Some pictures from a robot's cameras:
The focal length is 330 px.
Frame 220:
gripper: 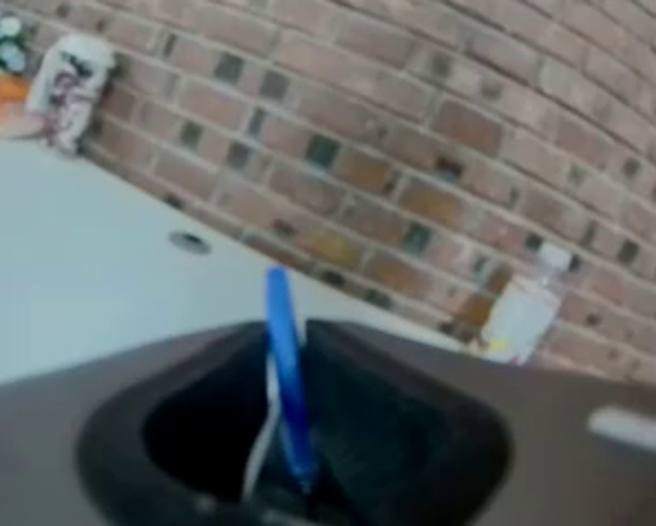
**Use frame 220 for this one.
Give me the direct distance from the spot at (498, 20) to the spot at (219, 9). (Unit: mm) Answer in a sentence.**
The estimated distance from the spot at (219, 9) to the spot at (498, 20) is 415 millimetres.

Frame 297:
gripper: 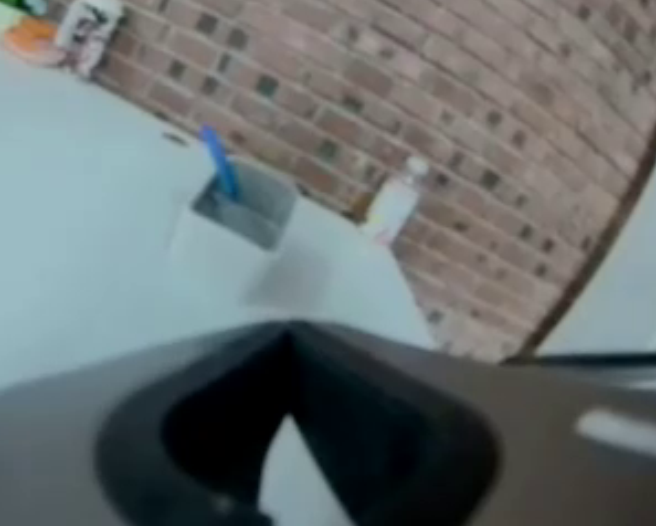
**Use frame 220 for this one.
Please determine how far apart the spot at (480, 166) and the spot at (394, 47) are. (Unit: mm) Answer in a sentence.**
The spot at (480, 166) and the spot at (394, 47) sit about 207 millimetres from each other.

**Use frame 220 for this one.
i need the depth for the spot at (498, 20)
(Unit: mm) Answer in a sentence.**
The camera is separated from the spot at (498, 20) by 369 millimetres.

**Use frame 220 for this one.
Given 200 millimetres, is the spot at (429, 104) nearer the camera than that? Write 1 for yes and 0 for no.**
0

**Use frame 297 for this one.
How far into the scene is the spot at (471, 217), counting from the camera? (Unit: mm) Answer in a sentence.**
The spot at (471, 217) is at a depth of 755 millimetres.

